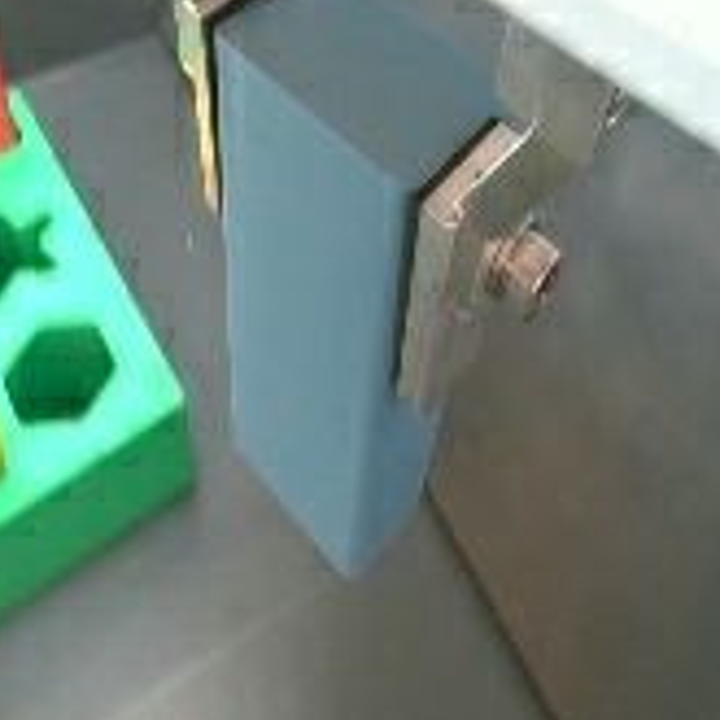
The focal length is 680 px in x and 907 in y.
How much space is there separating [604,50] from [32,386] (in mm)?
317

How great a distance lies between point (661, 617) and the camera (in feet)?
0.89

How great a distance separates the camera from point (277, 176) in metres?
0.13

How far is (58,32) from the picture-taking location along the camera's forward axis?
0.51 metres

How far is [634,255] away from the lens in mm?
294

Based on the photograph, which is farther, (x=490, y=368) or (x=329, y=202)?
(x=490, y=368)

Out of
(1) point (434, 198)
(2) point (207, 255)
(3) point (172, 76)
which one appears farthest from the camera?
(3) point (172, 76)

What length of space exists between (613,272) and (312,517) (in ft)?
0.59

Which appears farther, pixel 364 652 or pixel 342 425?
pixel 364 652

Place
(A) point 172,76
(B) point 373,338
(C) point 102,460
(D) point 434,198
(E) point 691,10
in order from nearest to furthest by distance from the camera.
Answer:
(E) point 691,10
(D) point 434,198
(B) point 373,338
(C) point 102,460
(A) point 172,76

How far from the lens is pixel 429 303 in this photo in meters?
0.12

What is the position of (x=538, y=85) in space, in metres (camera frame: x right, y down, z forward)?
(0.025, -0.029, 0.100)

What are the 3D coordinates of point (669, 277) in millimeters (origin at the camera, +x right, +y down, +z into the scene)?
(123, -25, 284)

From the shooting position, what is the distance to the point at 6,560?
0.923 feet

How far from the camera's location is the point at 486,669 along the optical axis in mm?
305

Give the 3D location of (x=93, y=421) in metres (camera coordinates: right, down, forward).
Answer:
(-0.120, 0.021, 0.296)

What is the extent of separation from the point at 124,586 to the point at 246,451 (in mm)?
158

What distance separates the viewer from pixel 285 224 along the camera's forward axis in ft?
0.44

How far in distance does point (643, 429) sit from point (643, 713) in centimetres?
8.3

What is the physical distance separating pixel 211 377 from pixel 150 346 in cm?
6.1

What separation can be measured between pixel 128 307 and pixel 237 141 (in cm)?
21.8

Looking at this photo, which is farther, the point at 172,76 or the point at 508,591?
the point at 172,76

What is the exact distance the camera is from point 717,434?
26.7 centimetres
